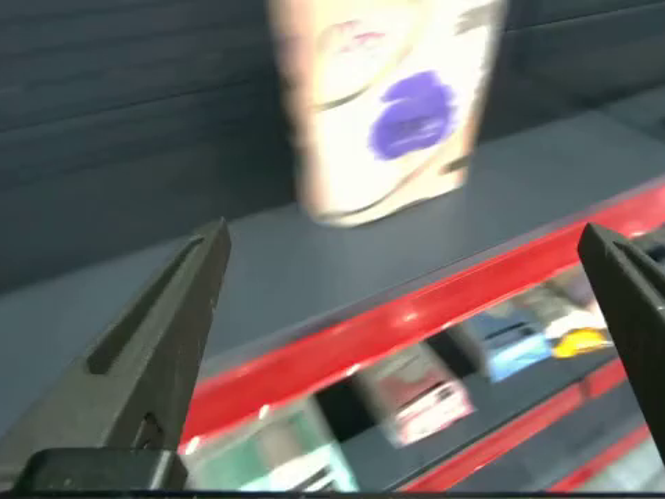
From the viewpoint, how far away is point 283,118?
555 mm

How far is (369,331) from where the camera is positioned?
0.331 m

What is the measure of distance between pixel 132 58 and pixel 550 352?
0.727 m

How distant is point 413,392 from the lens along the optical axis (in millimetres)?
686

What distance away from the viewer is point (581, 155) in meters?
0.432

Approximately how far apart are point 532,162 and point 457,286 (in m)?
0.174

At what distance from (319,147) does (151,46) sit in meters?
0.247

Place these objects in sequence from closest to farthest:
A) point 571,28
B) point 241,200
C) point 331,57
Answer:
1. point 331,57
2. point 241,200
3. point 571,28

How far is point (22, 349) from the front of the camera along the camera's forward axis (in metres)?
0.322

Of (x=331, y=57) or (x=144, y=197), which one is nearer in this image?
(x=331, y=57)

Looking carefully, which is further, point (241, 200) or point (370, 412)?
point (370, 412)

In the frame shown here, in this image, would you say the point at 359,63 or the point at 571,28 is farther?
the point at 571,28

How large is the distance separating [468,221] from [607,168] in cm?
16.0

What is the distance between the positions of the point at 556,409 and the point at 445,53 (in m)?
0.622

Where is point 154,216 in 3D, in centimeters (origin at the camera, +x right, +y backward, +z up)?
(-16.0, -42.5, 2.9)

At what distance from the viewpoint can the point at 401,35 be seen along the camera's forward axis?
0.989 feet

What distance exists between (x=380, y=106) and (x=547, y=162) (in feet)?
0.666

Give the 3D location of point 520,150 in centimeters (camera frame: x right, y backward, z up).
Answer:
(19.1, -44.9, 10.1)

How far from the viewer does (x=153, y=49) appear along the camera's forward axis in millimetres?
473

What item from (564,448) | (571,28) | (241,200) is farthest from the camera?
(564,448)

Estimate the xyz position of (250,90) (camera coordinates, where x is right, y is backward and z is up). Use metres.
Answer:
(-0.093, -0.527, 0.180)

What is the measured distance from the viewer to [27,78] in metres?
0.446

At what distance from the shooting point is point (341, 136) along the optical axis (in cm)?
33.5
